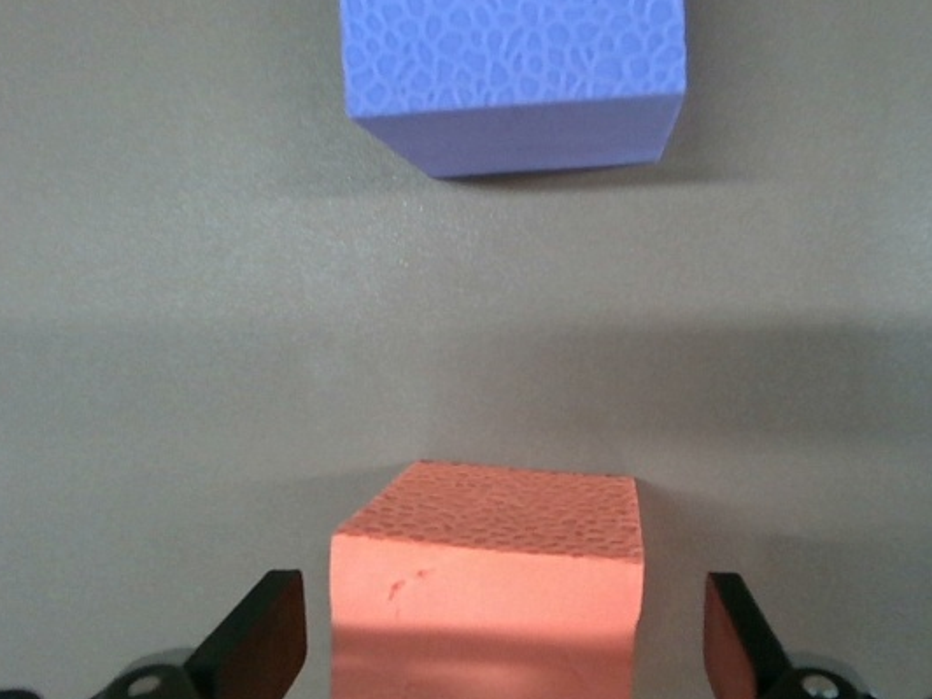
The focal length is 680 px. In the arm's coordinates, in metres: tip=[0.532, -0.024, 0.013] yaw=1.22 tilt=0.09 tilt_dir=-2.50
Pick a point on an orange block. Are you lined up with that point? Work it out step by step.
Orange block: pixel (489, 626)
Where the gripper would land: (504, 611)
Error right in the picture: about 0.003 m
Error up in the picture: about 0.014 m (as if seen from straight overhead; perspective puts the point's pixel below the landing spot)
Picture right, in the arm's axes = (cos(yaw), sin(yaw)) = (cos(1.22), sin(1.22)) = (0.344, 0.939)
Picture up, in the arm's axes = (-sin(yaw), cos(yaw)) = (-0.939, 0.344)
Move = error right * picture right + error up * picture up = 0.003 * (0.344, 0.939) + 0.014 * (-0.939, 0.344) = (-0.012, 0.008) m
Goal = tip + move = (0.532, -0.024) + (-0.012, 0.008) = (0.520, -0.016) m
Length of the move = sqrt((-0.012)^2 + 0.008^2) = 0.014 m
Lined up (within 0.02 m)? 0.014 < 0.02, so yes
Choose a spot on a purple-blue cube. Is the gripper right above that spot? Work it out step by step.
Purple-blue cube: pixel (510, 41)
Where the gripper would land: (504, 611)
Error right in the picture: about 0.009 m
Error up in the picture: about 0.117 m
Picture right, in the arm's axes = (cos(yaw), sin(yaw)) = (cos(1.22), sin(1.22)) = (0.344, 0.939)
Picture up, in the arm's axes = (-sin(yaw), cos(yaw)) = (-0.939, 0.344)
Move = error right * picture right + error up * picture up = 0.009 * (0.344, 0.939) + 0.117 * (-0.939, 0.344) = (-0.107, 0.049) m
Goal = tip + move = (0.532, -0.024) + (-0.107, 0.049) = (0.425, 0.025) m
Length of the move = sqrt((-0.107)^2 + 0.049^2) = 0.118 m
Lined up (within 0.02 m)? 0.118 >= 0.02, so no
